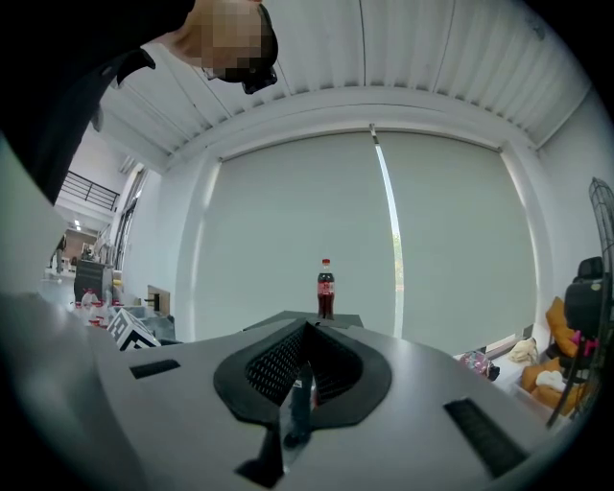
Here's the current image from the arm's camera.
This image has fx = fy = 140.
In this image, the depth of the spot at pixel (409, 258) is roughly 83.3 centimetres.
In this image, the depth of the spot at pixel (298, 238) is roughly 102.4 centimetres.
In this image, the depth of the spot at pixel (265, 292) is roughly 100.0 centimetres.
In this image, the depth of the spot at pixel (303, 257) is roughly 99.0 centimetres.
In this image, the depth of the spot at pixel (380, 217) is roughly 92.8 centimetres.
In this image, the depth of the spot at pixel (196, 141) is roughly 127.3 centimetres.
